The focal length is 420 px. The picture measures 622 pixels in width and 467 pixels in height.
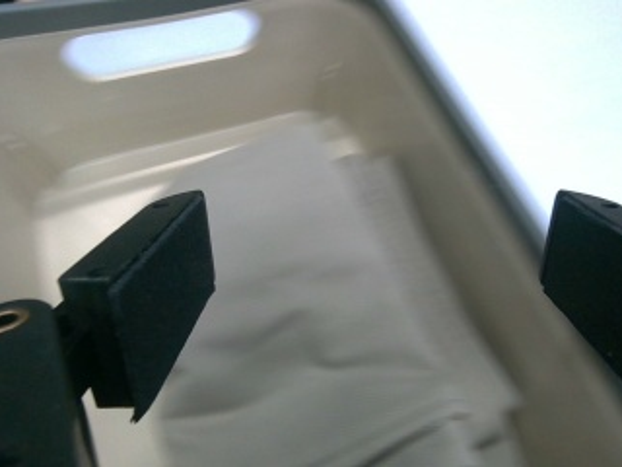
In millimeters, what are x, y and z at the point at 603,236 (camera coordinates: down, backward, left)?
(1, -78, -58)

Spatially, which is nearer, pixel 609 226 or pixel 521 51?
pixel 609 226

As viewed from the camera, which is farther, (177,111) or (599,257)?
(177,111)

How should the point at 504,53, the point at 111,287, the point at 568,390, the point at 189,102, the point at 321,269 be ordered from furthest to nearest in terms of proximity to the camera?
the point at 504,53 → the point at 189,102 → the point at 321,269 → the point at 568,390 → the point at 111,287

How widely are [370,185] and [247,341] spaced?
0.358 ft

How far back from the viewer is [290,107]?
0.264 m

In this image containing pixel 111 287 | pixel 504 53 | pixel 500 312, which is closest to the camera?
pixel 111 287

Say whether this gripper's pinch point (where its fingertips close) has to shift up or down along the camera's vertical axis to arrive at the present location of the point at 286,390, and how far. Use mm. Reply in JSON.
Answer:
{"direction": "down", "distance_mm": 64}

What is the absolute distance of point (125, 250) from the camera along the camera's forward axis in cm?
7.7

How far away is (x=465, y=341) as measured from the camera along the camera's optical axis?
19.9 centimetres

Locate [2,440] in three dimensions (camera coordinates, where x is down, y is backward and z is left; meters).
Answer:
(0.023, -0.049, 0.033)

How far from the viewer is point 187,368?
196mm

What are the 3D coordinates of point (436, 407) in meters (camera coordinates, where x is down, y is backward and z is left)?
(0.078, -0.183, -0.056)

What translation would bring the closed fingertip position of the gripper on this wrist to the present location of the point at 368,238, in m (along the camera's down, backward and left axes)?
(-0.004, -0.115, -0.011)

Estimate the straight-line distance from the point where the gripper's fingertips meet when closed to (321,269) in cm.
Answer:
10.8

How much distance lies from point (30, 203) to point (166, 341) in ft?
0.627

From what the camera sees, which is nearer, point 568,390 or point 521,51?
point 568,390

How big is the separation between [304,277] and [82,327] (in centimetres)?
14.9

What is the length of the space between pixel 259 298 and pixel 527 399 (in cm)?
13.3

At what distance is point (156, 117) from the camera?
0.241 meters

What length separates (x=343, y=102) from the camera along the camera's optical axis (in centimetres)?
25.3

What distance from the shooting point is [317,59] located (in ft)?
0.767

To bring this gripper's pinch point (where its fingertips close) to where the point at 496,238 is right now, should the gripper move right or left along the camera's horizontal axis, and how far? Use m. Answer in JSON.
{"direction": "right", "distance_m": 0.056}

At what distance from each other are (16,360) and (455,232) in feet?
0.572

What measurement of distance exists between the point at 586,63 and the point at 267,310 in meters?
0.304

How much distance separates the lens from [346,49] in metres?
0.221

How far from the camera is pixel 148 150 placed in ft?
0.838
